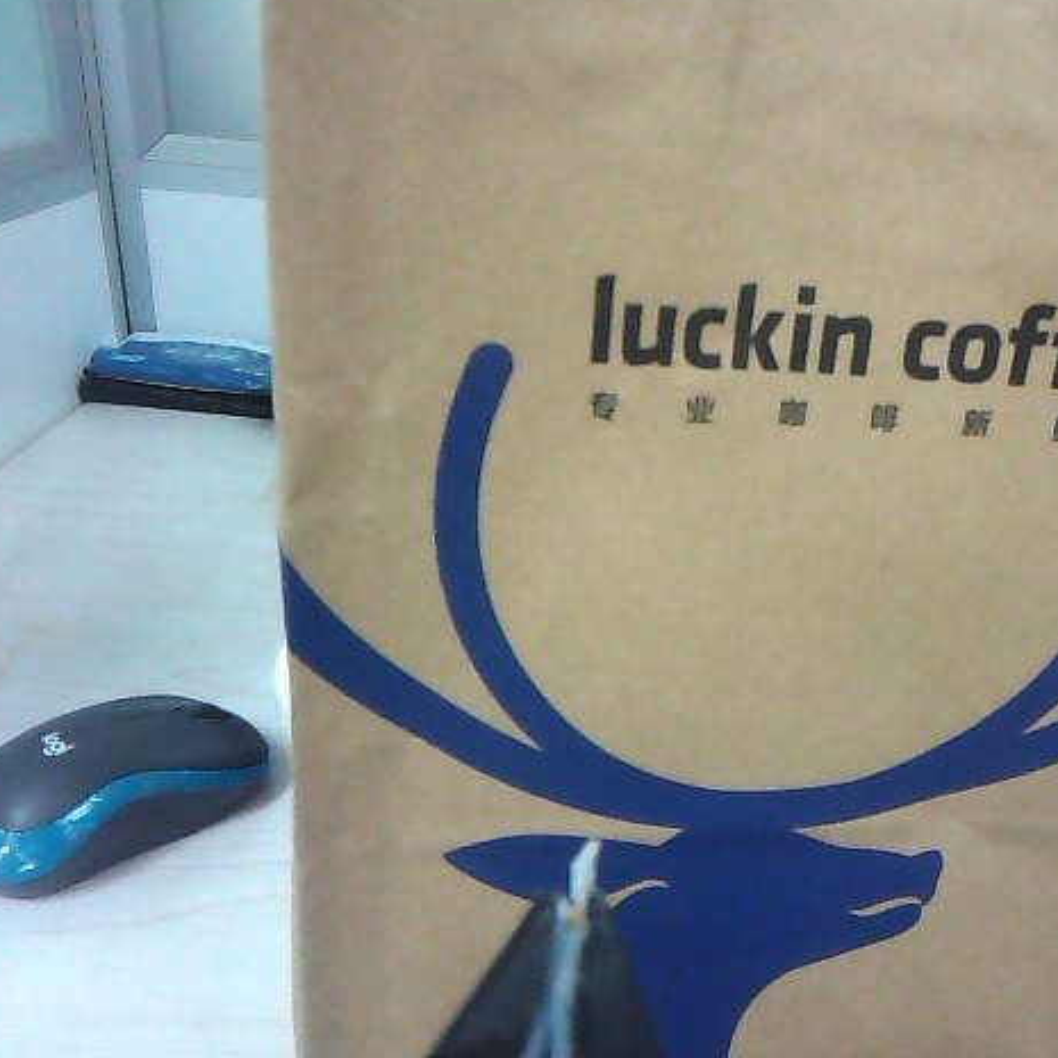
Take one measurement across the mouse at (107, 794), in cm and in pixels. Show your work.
Physical size: about 5.0 cm
Opposite edges: (71, 712), (133, 854)
Size in the image = sqrt((133 - 71)^2 + (854 - 712)^2) = 155 px
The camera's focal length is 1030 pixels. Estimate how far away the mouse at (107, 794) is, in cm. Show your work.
Distance = focal length * physical size / size in the image = 1030 * 5.0 / 155 = 33.2 cm
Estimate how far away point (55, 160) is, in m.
0.602
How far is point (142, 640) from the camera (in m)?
0.436
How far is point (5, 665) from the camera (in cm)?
41.2
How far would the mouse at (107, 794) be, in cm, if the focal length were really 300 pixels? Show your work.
Distance = focal length * physical size / size in the image = 300 * 5.0 / 155 = 9.7 cm
